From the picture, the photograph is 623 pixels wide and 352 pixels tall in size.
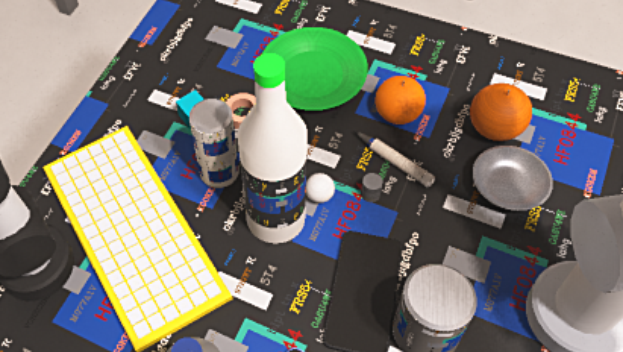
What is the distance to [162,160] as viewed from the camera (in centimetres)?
99.7

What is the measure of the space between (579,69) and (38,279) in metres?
0.799

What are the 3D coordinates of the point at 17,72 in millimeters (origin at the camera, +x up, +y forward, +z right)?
(323, 2177, -919)

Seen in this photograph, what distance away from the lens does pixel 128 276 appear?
885mm

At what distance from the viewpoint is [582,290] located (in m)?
0.795

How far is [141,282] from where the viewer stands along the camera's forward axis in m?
0.881

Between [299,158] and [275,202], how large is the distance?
0.077m

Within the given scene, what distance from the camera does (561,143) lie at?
3.365 feet

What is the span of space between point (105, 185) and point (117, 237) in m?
0.081

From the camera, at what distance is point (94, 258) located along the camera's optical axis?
899 mm

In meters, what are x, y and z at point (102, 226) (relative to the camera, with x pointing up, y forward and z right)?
(-0.066, 0.920, -0.270)

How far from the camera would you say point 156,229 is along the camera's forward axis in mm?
920

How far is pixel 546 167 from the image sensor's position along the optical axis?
978 millimetres

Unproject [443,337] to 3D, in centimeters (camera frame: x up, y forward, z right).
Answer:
(-16.6, 78.6, 13.3)

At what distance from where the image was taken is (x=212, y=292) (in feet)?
2.881
